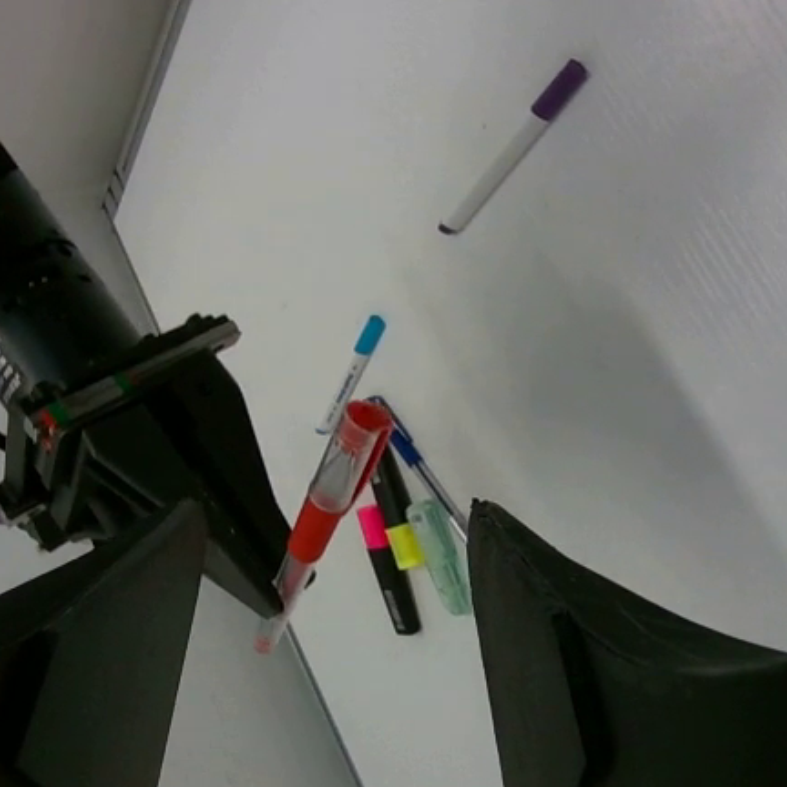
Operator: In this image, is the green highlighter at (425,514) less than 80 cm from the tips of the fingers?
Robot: Yes
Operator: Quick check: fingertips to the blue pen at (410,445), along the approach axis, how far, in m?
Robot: 0.244 m
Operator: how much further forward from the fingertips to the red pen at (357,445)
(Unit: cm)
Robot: 1.5 cm
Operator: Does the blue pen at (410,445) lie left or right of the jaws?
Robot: Right
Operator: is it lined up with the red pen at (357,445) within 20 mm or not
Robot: Yes
